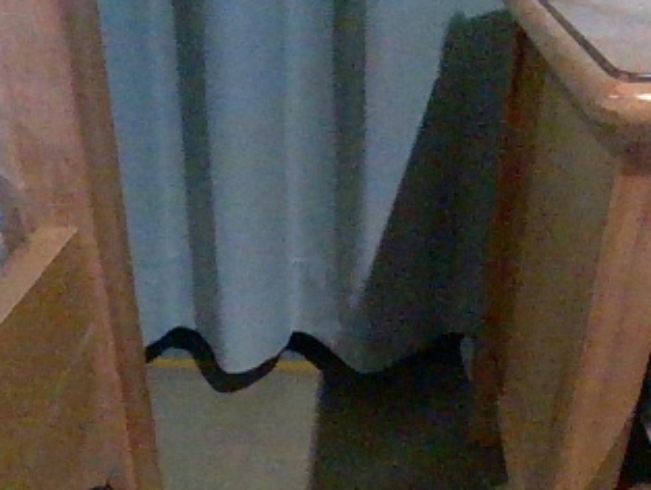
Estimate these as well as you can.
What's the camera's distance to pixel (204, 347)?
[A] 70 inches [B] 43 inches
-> B
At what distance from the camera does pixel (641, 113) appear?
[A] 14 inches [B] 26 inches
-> A
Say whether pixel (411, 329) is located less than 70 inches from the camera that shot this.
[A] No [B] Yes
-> B
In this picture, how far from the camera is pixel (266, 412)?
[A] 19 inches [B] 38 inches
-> B
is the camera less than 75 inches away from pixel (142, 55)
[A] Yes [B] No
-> A
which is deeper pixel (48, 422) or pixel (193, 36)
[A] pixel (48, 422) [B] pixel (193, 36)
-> B
